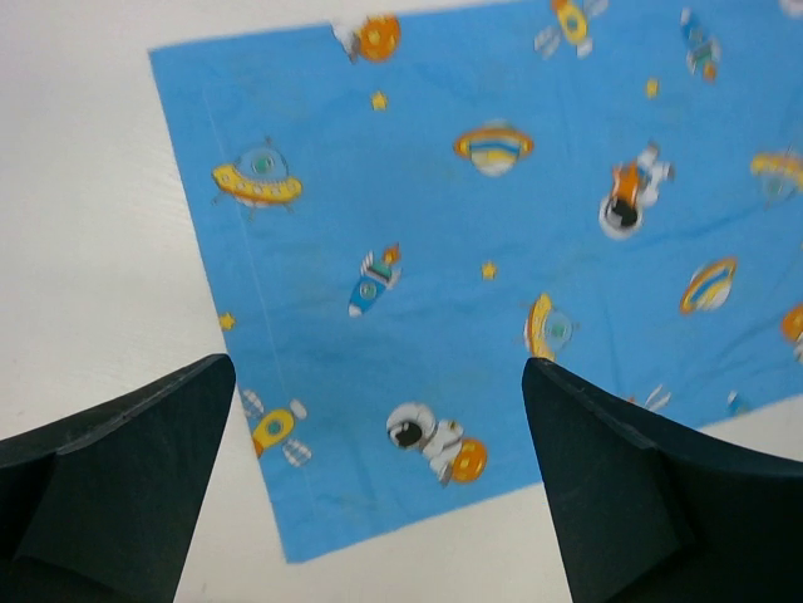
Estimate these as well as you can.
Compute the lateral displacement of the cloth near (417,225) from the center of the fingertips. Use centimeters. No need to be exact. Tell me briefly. Maybe 2 cm to the right.
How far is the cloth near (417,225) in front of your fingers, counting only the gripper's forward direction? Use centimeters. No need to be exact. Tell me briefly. 18 cm ahead.
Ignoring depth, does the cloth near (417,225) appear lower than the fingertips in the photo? No.
